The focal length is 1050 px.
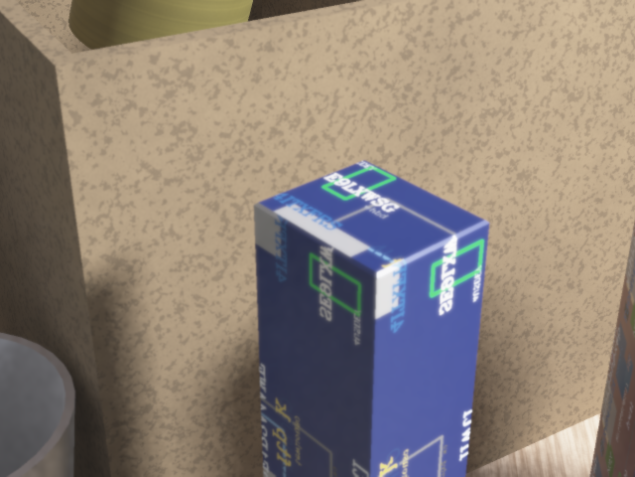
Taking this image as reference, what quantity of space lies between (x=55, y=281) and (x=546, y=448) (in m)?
0.241

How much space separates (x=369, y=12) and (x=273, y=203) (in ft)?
0.311

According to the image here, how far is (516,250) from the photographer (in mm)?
410

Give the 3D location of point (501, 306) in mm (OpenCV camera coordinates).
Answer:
(74, 27, 421)

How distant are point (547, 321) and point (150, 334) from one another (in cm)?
18.3

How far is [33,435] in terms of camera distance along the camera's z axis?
377mm

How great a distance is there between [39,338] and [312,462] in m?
0.164

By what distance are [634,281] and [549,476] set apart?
152mm

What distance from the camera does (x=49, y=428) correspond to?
0.369 m

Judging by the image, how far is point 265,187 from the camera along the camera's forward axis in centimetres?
33.4

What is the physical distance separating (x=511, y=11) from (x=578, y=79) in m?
0.048

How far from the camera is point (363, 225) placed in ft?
0.813

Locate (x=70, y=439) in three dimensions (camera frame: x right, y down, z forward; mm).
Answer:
(-78, 64, 336)

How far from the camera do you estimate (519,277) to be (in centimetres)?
41.9

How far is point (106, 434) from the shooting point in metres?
0.346

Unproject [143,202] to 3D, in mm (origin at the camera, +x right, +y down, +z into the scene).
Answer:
(-52, -11, 313)

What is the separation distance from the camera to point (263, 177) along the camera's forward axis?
1.088ft

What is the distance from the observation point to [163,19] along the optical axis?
0.464m
